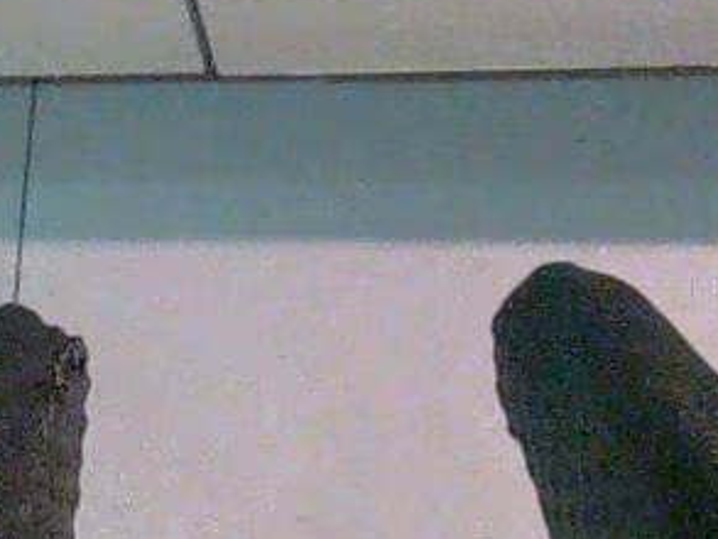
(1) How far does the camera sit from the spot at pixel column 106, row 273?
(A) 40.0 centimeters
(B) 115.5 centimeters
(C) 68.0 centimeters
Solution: C
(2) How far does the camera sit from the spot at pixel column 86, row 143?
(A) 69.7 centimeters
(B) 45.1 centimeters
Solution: A
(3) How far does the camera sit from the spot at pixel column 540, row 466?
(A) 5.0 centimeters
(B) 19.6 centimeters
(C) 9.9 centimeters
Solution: C
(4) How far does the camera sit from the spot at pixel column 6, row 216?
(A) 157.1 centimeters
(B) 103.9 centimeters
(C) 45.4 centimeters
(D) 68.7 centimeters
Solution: D
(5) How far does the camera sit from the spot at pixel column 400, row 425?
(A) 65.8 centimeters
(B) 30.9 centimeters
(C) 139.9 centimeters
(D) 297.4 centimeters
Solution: A
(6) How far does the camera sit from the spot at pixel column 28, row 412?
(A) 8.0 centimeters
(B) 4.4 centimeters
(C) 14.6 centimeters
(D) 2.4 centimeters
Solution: A
